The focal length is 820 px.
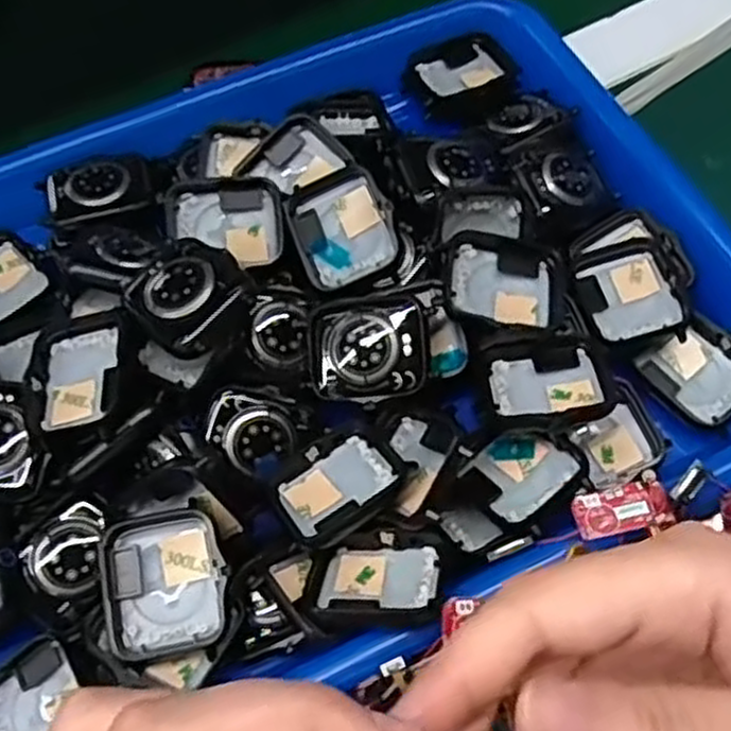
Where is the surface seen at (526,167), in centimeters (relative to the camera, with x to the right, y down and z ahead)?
(6.2, -7.7, 31.5)

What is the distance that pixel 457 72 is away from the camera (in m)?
0.368

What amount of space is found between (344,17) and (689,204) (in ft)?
5.719

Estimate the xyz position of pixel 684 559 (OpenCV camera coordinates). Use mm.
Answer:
(66, 40, 168)

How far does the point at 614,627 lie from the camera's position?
0.165m

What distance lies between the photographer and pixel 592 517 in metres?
0.251

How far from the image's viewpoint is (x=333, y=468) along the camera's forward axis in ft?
0.910

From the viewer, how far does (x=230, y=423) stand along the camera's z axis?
10.82 inches

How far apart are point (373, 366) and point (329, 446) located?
0.031 metres

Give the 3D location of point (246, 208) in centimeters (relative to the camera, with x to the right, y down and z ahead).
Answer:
(-4.5, -6.0, 31.2)

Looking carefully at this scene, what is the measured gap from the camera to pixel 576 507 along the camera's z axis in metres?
0.253

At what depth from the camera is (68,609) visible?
0.261m

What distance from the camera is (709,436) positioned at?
0.284 m

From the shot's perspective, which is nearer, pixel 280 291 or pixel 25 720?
pixel 25 720

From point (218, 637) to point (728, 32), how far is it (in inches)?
14.31

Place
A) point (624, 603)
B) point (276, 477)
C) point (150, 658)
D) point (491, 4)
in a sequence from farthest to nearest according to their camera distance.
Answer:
point (491, 4), point (276, 477), point (150, 658), point (624, 603)

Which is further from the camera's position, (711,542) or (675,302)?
(675,302)

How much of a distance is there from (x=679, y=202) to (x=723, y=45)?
133mm

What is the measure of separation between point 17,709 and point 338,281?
17.4 centimetres

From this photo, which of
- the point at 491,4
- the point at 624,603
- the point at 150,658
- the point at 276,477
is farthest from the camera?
the point at 491,4

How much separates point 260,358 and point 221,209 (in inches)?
2.50

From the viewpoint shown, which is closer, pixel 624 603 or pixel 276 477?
pixel 624 603

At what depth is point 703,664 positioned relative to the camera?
0.171m
